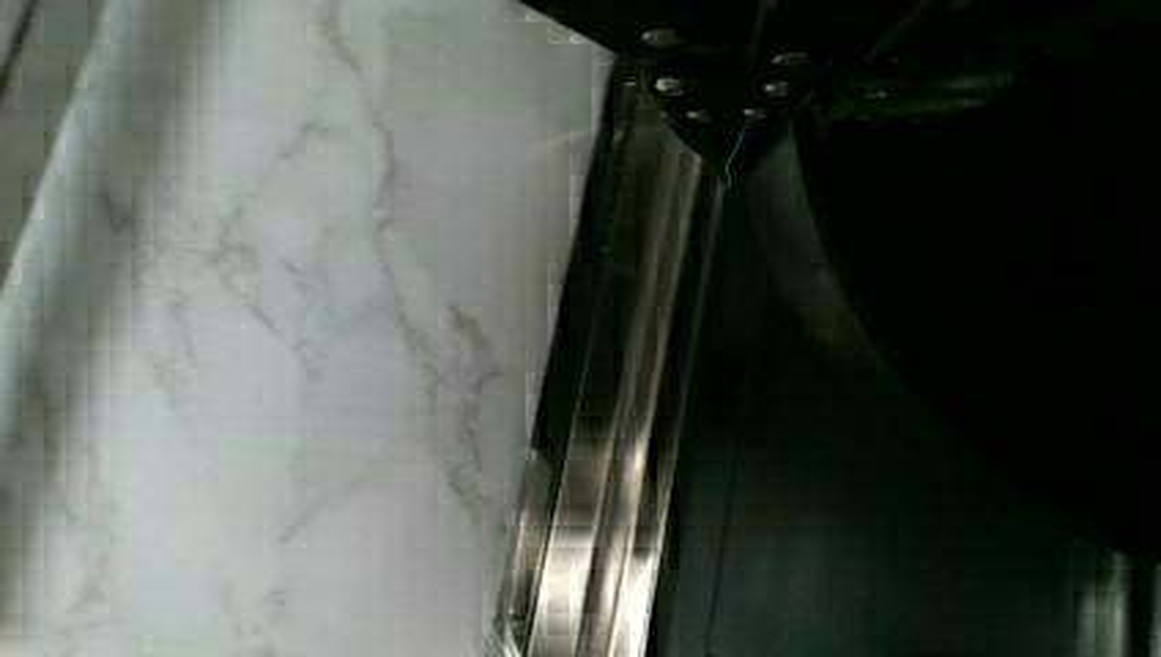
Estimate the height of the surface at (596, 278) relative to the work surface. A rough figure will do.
35mm
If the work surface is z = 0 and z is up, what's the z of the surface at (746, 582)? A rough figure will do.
24mm
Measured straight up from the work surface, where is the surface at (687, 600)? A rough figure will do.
30mm
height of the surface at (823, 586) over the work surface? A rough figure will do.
24mm
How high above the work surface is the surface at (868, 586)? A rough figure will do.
24mm
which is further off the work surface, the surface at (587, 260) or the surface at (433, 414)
The surface at (587, 260)
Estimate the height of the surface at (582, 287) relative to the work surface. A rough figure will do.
33mm
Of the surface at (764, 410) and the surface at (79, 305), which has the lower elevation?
The surface at (79, 305)
